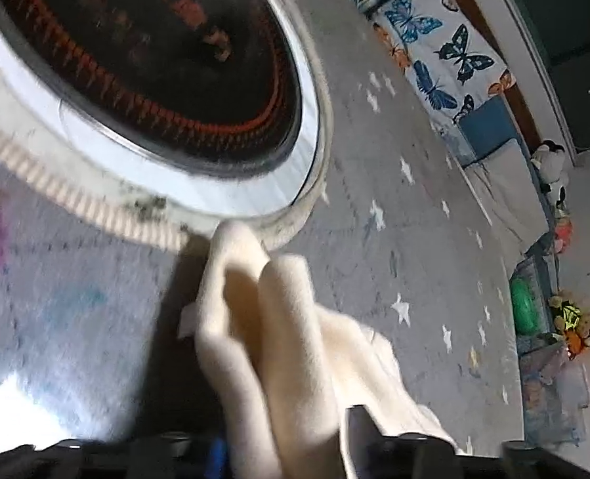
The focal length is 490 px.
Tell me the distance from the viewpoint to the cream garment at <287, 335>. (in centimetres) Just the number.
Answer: 14.6
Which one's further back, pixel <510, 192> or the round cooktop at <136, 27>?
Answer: pixel <510, 192>
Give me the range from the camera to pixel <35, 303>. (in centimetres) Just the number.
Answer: 12.1
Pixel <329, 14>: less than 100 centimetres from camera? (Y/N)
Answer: Y
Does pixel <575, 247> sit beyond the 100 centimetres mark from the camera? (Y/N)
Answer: Y
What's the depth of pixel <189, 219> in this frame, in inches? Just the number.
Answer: 7.3
